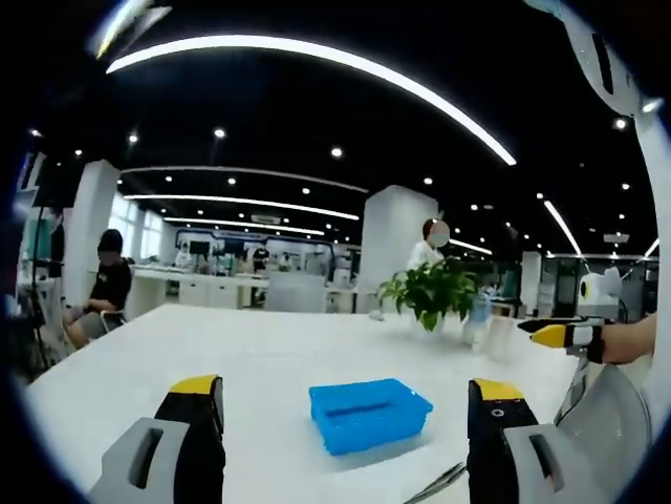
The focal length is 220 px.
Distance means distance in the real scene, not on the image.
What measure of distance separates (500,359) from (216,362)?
854 mm

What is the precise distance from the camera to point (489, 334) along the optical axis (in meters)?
0.625

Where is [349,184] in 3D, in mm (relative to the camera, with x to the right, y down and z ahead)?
(27, -1625, 3809)

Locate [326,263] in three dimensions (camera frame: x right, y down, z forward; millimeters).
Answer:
(-482, -236, 4942)

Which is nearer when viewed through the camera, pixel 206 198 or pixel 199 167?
pixel 199 167

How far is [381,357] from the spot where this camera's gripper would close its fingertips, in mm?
561

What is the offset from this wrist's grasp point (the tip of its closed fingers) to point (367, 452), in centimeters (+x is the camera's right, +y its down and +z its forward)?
(2.3, 19.1, 12.0)

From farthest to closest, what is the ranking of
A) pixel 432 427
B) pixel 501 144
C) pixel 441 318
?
pixel 501 144
pixel 441 318
pixel 432 427

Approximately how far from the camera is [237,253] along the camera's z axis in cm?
481.8

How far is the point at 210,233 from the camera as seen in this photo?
4.700 metres

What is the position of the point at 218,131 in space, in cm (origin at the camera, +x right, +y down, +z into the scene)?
(-159.0, -173.9, 195.8)

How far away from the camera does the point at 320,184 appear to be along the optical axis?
13.229ft

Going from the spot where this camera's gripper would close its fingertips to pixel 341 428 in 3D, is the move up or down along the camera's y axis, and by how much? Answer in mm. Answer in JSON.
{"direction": "down", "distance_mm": 133}

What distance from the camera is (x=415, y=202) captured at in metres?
3.443

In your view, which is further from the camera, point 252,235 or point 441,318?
point 252,235

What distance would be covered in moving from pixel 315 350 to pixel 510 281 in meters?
1.899

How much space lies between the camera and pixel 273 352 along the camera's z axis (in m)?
0.588

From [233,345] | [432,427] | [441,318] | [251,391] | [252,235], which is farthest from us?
[252,235]

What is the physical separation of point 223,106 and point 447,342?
304.4 centimetres

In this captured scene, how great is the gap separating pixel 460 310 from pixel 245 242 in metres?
5.070

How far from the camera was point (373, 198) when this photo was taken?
12.785 ft

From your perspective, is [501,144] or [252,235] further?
[252,235]

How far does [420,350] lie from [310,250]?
4575 millimetres

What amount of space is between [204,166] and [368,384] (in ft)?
13.497

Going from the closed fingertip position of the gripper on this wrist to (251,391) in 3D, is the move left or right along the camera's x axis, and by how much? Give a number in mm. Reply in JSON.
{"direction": "left", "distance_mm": 194}

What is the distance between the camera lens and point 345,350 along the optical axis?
68.0 cm

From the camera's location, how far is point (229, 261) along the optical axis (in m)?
4.723
